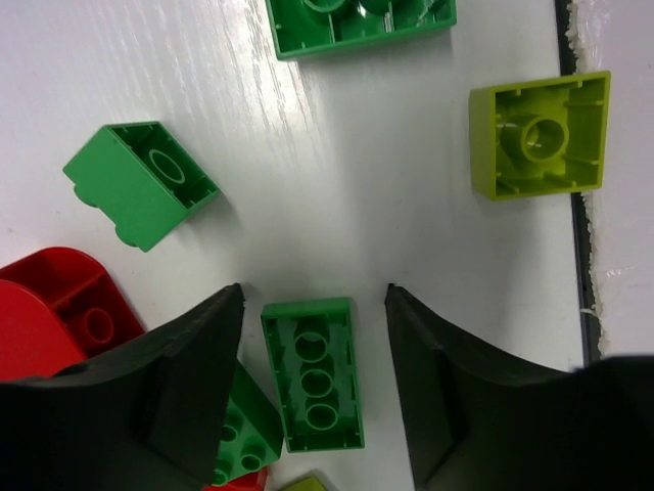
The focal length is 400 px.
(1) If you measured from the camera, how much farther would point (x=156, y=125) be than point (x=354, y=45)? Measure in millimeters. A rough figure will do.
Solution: 25 mm.
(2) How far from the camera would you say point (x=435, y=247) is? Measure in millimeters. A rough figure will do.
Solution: 144 mm.
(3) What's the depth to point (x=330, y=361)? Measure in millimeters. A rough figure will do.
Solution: 153 mm.
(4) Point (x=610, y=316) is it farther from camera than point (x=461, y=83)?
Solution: Yep.
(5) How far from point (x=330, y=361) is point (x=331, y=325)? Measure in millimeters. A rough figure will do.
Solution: 16 mm.
